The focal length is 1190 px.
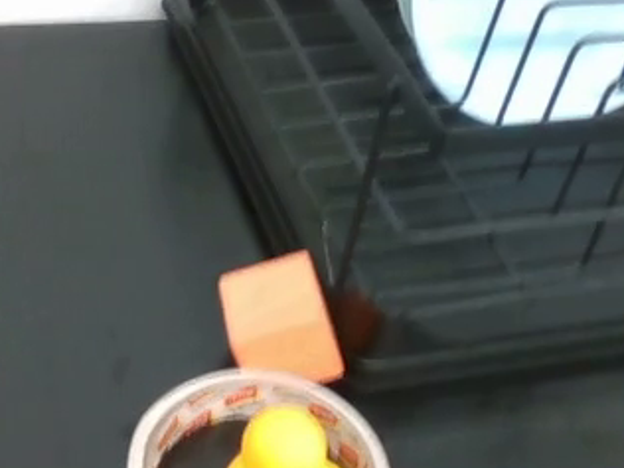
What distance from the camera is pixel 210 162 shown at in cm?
59.8

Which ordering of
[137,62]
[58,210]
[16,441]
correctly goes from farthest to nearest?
1. [137,62]
2. [58,210]
3. [16,441]

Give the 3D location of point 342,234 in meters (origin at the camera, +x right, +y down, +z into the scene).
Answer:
(0.014, 0.000, 0.562)

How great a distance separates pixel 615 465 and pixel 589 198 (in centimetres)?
17.0

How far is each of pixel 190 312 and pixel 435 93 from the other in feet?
0.643

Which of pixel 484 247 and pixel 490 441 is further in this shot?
pixel 484 247

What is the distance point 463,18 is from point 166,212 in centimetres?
18.1

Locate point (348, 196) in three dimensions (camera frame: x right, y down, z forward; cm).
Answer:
(1.8, -1.8, 58.5)

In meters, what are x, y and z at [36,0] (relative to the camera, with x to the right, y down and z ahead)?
(-0.158, -0.134, 0.685)

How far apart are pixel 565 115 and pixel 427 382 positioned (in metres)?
0.208

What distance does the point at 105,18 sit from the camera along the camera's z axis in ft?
2.314

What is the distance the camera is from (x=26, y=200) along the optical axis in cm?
55.6

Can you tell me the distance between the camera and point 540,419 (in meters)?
0.502

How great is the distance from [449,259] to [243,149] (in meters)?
0.116

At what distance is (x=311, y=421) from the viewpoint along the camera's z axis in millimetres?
435

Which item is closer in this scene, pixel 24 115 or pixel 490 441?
pixel 490 441

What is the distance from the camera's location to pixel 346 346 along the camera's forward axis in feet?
1.622

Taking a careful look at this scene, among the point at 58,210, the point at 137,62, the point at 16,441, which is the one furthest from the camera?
the point at 137,62

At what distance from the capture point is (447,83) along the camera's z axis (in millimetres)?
612

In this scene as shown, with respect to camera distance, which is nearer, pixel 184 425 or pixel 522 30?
pixel 184 425

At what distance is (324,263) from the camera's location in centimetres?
51.5

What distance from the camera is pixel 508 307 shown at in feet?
1.726

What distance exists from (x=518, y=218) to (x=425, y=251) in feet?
0.200
